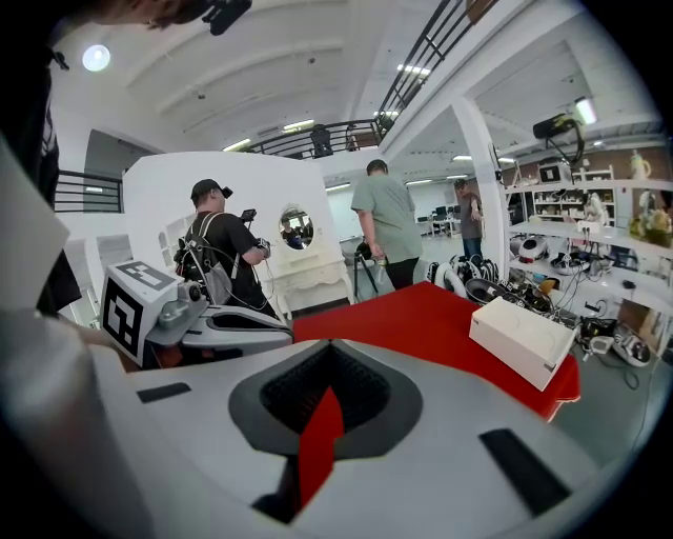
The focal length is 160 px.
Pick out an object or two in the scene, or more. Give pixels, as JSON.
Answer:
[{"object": "box", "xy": [523, 340]}]

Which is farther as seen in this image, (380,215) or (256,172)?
(256,172)

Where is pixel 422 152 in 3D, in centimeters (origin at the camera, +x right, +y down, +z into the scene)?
(223.9, -289.2, 324.6)

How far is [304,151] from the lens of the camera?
136.42 inches

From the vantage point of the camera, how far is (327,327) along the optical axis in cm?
61.4

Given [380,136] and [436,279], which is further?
[380,136]

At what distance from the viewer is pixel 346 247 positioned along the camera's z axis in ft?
15.750

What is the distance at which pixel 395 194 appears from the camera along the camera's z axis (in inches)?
46.58

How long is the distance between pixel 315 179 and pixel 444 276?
2.072 m

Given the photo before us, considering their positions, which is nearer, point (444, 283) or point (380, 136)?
point (444, 283)

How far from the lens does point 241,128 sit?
4.528 metres

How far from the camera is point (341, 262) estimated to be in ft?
6.005

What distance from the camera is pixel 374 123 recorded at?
3.322 m

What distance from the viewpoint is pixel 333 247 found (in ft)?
7.060

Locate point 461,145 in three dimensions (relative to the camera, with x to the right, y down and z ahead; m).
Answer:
(3.302, -3.122, 2.891)

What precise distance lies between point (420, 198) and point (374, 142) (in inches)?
131.43

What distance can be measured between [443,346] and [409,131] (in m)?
3.328

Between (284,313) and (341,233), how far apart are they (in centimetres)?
330.3
